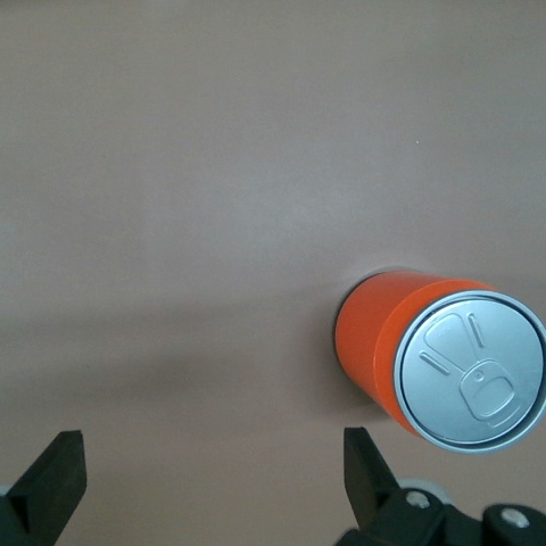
Tell me the sideways offset of the orange can @ [449, 353] relative to the end effector. Give it in mm. Answer in a sentence.
=> For the fingers to line up with the orange can @ [449, 353], the hand should shift 214 mm to the right.
Determine whether the grey pull-tab lid @ [474, 361] is positioned to the right of the gripper in the frame. Reply YES or NO.
=> YES
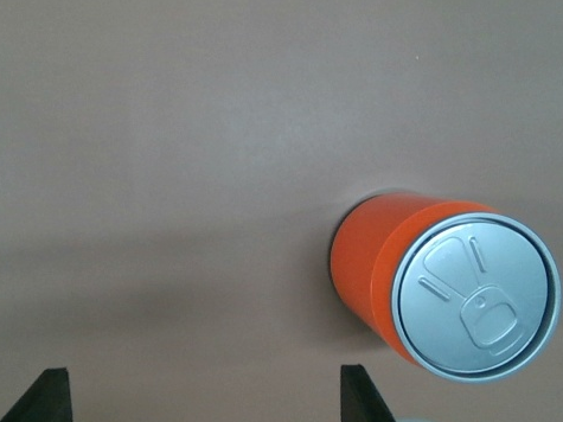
Tell me the sideways offset of the orange can @ [453, 281] relative to the end effector. Give it in mm. Answer in a sentence.
=> For the fingers to line up with the orange can @ [453, 281], the hand should shift 215 mm to the right.
Determine whether the grey pull-tab lid @ [477, 283] is positioned to the right of the gripper in the frame. Reply YES or NO.
=> YES
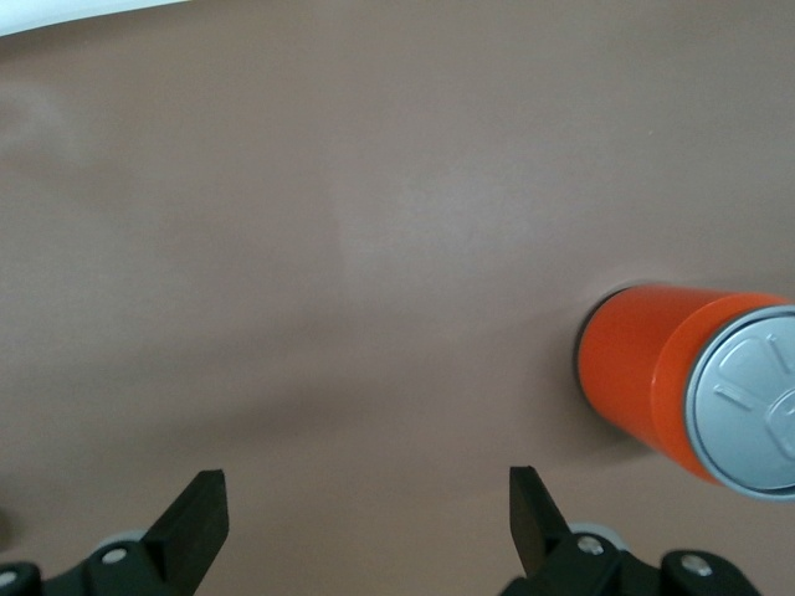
Tell me the sideways offset of the grey pull-tab lid @ [740, 388] relative to the end effector. Give it in mm. Answer in a sentence.
=> For the fingers to line up with the grey pull-tab lid @ [740, 388], the hand should shift 290 mm to the right.
Determine whether the orange can @ [688, 366] is positioned to the right of the gripper in the frame. Reply YES or NO.
=> YES
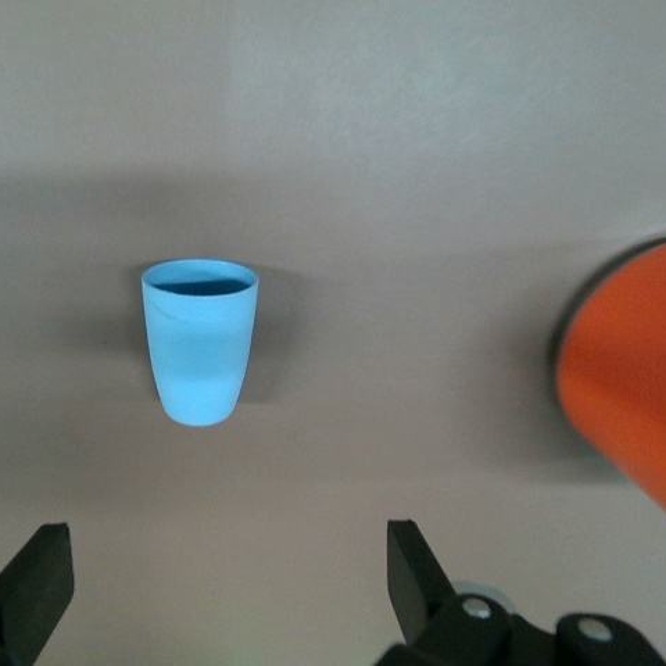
Tell me the sideways offset of the light-blue cup @ [199, 301] relative to the end effector. Give it in mm. Answer in a sentence.
=> For the fingers to line up with the light-blue cup @ [199, 301], the hand should shift 30 mm to the left.
Determine whether the orange can @ [630, 357] is positioned to the right of the gripper in the frame. Reply YES or NO.
=> YES
